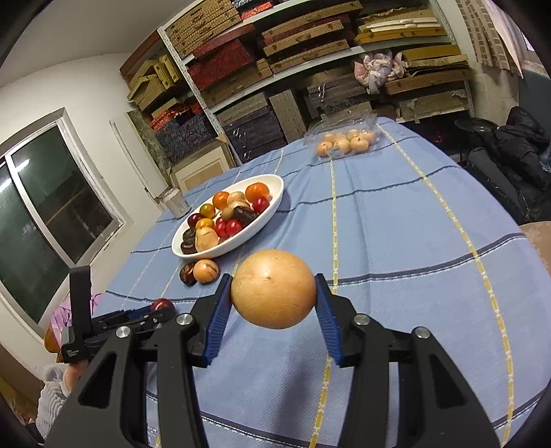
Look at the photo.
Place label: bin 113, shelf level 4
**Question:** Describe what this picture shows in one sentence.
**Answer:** A black gripper is over a table with a blue striped cloth, where there is a white bowl of assorted round produce and a clear bag, with shelves of boxes and baskets behind.

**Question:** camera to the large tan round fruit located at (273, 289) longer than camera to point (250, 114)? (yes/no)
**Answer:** No

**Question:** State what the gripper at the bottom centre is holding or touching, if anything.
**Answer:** It is holding a round, tan-orange item that looks like a fruit or an onion.

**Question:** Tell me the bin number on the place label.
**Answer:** Bin 113

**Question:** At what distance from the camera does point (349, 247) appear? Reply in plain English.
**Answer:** 9.5in, roughly.

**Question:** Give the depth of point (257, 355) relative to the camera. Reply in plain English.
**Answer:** About 7.2in.

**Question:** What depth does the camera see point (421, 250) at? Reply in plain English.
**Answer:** It's roughly 7.2in from the lens.

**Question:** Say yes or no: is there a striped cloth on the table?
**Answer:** Yes, there is.

